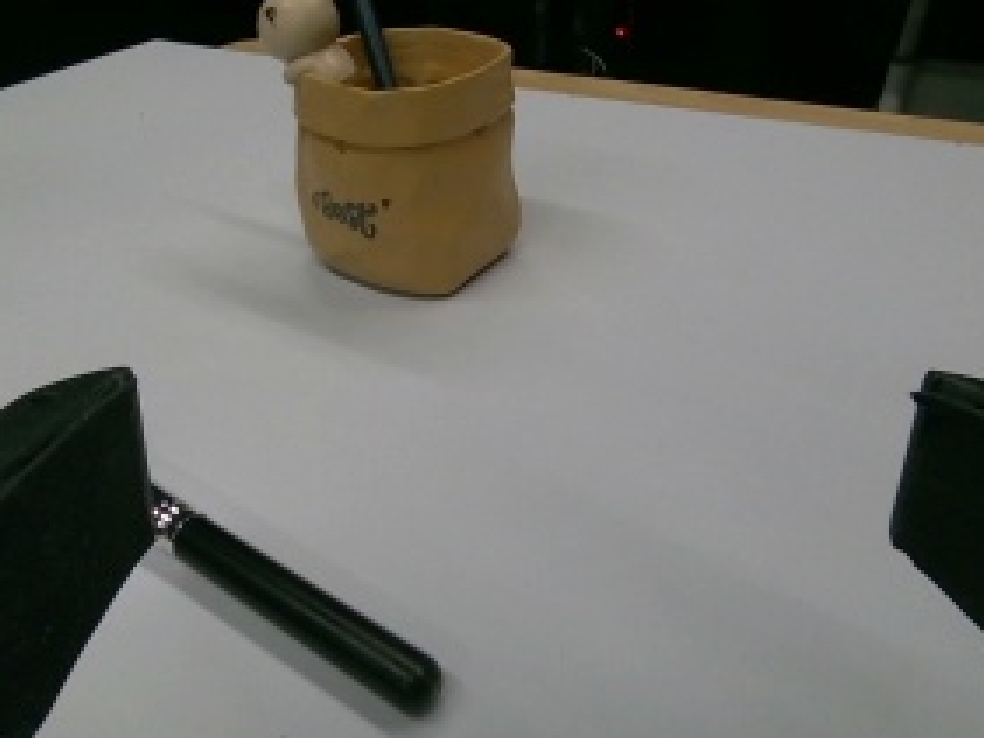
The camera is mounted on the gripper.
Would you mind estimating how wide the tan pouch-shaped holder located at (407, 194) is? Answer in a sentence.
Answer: The span of the tan pouch-shaped holder located at (407, 194) from edge to edge is 2.9 inches.
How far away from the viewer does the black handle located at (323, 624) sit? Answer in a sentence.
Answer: The range from the camera to the black handle located at (323, 624) is 6.2 inches.
